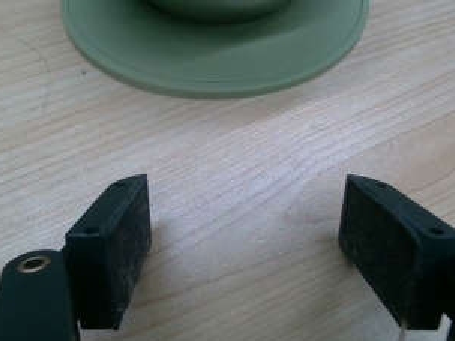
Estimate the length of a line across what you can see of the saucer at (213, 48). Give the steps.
Physical size ≈ 12.5 cm
Opposite edges: (78, 49), (350, 49)
Size in the image = 350 − 78 = 272 px
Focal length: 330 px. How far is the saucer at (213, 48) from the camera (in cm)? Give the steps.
Depth = focal length × physical size / size in the image = 330 × 12.5 / 272 = 15.2 cm
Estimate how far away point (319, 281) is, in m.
0.10
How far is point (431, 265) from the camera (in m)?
0.06
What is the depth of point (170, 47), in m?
0.15
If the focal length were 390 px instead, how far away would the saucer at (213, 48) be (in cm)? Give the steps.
Depth = focal length × physical size / size in the image = 390 × 12.5 / 272 = 17.9 cm
